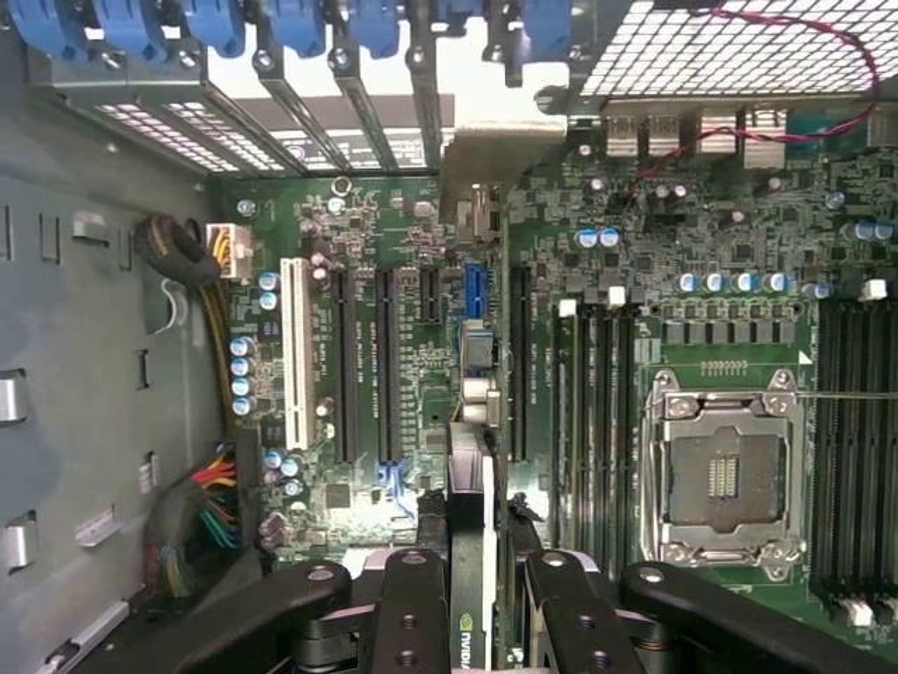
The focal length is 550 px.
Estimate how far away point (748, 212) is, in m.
0.252
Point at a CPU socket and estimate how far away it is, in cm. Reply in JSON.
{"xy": [721, 466], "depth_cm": 25.8}
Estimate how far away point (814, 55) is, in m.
0.178
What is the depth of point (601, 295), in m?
0.248
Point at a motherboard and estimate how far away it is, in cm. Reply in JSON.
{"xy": [693, 319], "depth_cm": 25.5}
